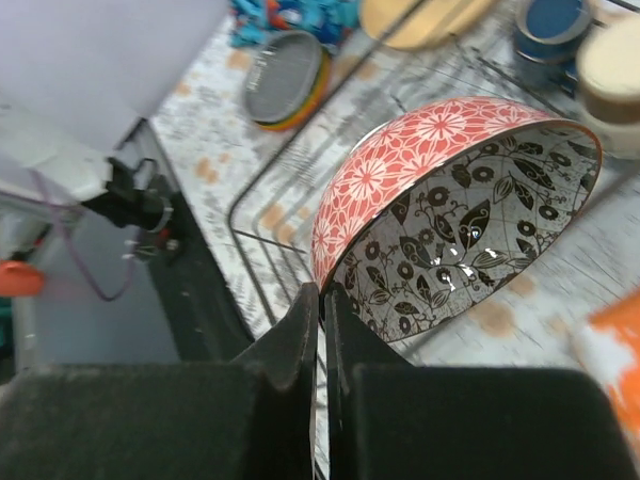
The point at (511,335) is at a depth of 0.373 m.
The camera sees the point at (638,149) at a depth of 0.316 m.
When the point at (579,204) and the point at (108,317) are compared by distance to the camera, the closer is the point at (579,204).
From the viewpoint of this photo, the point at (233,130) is 0.710 m away.
